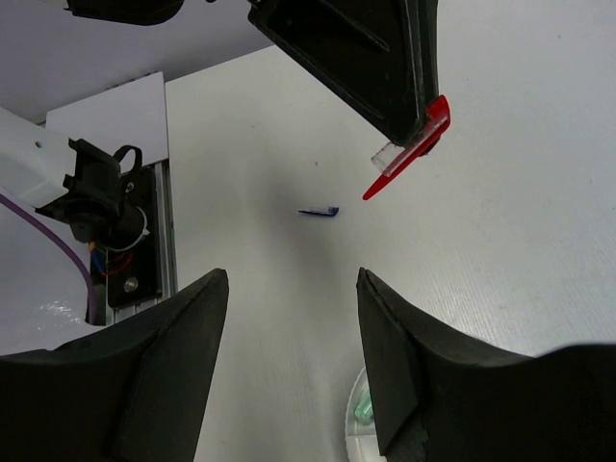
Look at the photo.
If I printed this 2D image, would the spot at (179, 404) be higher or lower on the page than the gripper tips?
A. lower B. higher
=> A
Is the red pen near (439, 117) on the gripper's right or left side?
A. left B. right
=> B
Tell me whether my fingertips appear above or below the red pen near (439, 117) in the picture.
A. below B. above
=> A
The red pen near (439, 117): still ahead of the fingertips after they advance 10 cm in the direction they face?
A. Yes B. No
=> B
